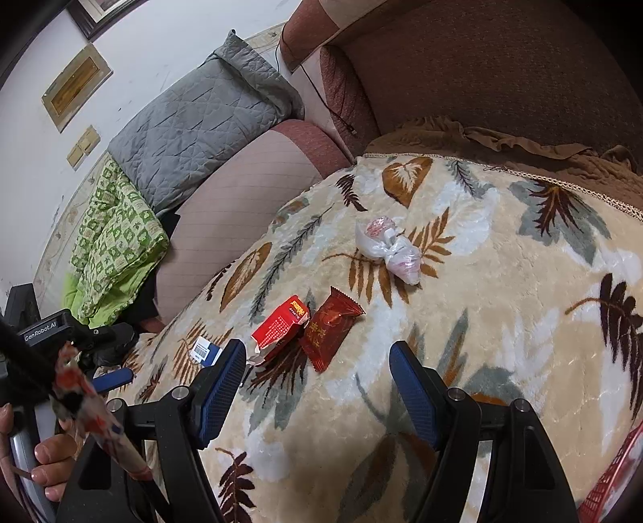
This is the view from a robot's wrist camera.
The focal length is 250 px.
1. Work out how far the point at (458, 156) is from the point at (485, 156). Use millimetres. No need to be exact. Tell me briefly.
Around 62 mm, point to point.
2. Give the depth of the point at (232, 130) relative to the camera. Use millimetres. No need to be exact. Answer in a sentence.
I'd say 605 mm.
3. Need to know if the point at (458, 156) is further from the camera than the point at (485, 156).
yes
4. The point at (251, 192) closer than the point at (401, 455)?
no
